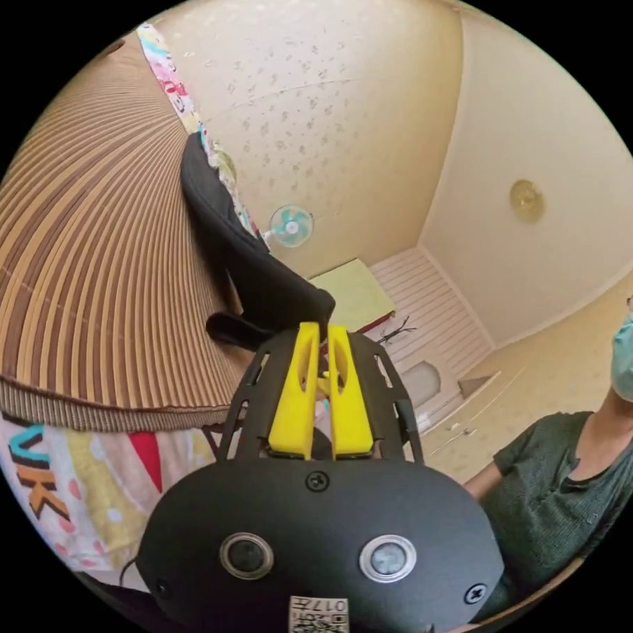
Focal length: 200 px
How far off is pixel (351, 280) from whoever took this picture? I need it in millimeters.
Around 3043 mm

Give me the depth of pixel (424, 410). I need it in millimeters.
Around 2443 mm

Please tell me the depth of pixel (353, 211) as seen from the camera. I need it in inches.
Around 91.3 in

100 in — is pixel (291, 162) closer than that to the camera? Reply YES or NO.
YES

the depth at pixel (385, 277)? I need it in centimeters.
Around 333.7 cm

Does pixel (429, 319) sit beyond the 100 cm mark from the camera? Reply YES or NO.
YES

